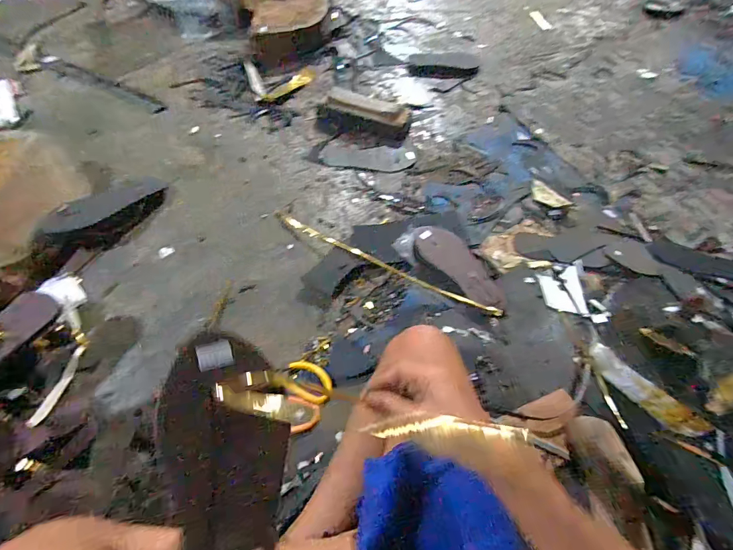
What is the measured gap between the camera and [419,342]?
559 mm

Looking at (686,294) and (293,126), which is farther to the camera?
(293,126)

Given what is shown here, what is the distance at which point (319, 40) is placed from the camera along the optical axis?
1155mm

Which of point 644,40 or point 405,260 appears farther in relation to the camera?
point 644,40

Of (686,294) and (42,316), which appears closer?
(42,316)

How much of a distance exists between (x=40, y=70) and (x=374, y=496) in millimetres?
1308

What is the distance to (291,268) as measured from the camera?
0.782 metres

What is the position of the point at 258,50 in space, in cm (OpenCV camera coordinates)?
(-32.3, -67.0, 111.5)

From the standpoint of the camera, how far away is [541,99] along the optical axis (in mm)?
1119

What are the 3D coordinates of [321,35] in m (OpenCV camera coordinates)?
(-0.140, -0.738, 1.153)

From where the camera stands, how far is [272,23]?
3.679 feet

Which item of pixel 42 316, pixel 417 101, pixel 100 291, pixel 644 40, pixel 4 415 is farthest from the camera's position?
pixel 644 40

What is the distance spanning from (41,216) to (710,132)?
1584 millimetres

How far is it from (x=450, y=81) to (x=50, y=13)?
1.215 m

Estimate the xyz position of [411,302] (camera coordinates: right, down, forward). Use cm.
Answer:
(8.8, 5.4, 73.6)

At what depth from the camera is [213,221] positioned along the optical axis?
806 mm

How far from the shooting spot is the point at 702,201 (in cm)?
94.5

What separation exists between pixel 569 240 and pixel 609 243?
85mm

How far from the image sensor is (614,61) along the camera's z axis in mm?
1348

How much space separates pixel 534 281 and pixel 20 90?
133.9 cm

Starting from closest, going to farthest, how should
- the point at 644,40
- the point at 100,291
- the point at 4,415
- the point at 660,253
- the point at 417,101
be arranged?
the point at 4,415
the point at 100,291
the point at 660,253
the point at 417,101
the point at 644,40

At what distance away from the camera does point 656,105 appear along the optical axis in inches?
45.89

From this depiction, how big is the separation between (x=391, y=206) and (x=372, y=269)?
0.188 meters
